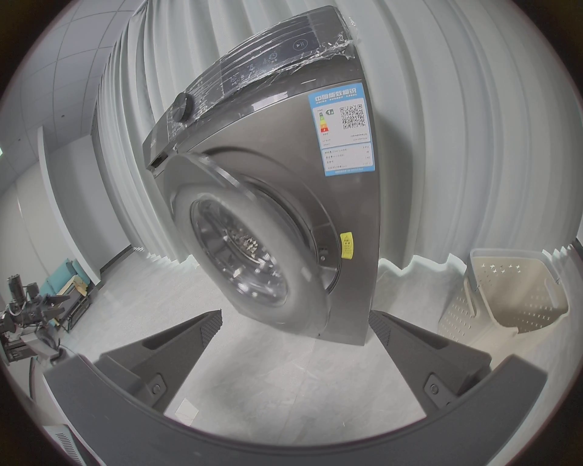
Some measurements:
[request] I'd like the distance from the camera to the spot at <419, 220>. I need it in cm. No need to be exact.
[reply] About 63 cm.
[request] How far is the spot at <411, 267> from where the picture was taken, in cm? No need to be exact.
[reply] The camera is 70 cm from the spot at <411, 267>.
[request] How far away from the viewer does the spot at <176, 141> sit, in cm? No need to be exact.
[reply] Looks like 26 cm.
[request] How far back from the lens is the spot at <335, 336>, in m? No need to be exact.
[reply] It's roughly 0.47 m from the lens.
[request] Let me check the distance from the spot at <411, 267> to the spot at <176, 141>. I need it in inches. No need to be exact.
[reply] roughly 42 in
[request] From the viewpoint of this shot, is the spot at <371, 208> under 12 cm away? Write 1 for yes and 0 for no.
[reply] 0
